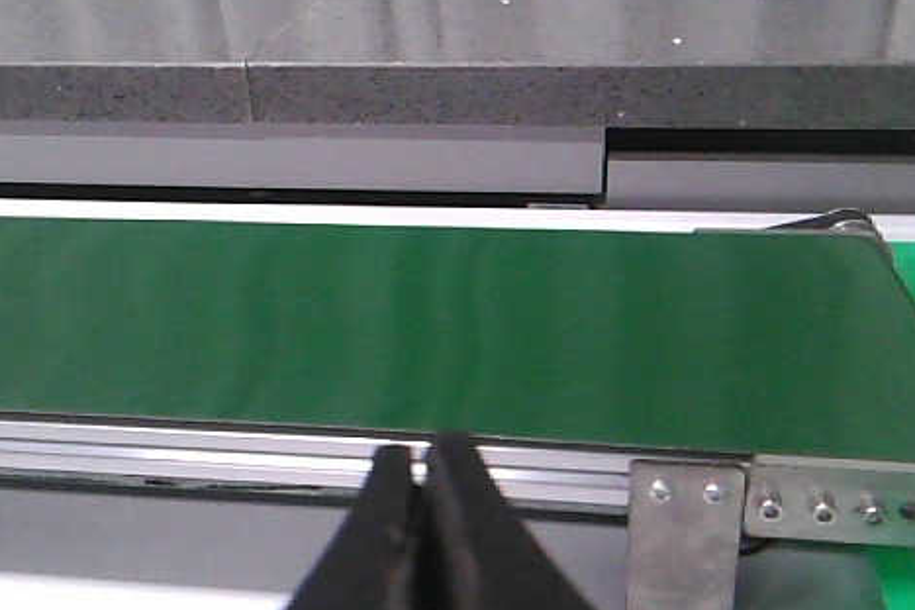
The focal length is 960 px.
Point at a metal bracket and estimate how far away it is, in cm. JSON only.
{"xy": [684, 505], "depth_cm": 29.4}
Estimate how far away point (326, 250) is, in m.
0.421
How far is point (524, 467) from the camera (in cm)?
30.1
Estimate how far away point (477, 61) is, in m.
0.581
